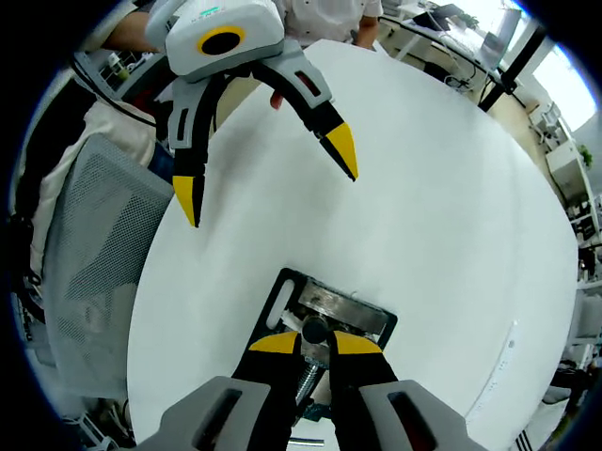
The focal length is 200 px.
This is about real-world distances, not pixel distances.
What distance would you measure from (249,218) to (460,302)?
0.289 m

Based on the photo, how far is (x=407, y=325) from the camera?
19.7 cm

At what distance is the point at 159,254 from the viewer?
0.692 feet

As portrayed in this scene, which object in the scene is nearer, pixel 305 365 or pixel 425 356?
pixel 305 365

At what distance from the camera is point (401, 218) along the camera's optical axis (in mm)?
219

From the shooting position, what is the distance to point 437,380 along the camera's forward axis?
0.590 ft

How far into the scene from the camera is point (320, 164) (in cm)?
23.1

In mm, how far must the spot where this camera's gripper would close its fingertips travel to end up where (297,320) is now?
38

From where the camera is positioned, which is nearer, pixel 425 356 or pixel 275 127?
pixel 425 356

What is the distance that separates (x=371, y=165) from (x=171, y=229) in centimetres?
27.2

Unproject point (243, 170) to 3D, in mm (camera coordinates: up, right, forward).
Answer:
(86, -85, 230)

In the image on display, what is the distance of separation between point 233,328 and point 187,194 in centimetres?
14.9

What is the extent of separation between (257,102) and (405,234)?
0.289 m

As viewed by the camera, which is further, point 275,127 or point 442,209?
point 275,127

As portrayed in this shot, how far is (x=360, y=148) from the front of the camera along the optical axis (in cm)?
23.6

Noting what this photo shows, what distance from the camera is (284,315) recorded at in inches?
6.39

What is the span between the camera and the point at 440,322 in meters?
0.196

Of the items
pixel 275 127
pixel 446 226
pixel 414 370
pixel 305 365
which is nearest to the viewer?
pixel 305 365

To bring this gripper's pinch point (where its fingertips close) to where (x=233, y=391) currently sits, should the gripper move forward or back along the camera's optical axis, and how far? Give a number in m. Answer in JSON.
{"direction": "back", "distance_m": 0.077}

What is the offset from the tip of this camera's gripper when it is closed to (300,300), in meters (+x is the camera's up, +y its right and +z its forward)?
(0.011, -0.012, 0.034)

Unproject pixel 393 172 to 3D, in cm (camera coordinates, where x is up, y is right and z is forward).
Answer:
(8.6, 10.7, 23.1)

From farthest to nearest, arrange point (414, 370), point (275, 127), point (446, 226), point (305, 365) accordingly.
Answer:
point (275, 127)
point (446, 226)
point (414, 370)
point (305, 365)

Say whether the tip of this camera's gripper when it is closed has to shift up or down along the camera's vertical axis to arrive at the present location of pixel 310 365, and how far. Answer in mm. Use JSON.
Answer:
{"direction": "down", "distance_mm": 52}

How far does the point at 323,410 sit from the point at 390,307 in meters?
0.139

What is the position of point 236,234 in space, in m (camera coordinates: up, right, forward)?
(0.005, -0.084, 0.215)

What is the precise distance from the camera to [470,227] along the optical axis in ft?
0.716

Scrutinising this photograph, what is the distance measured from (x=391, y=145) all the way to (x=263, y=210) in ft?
0.635
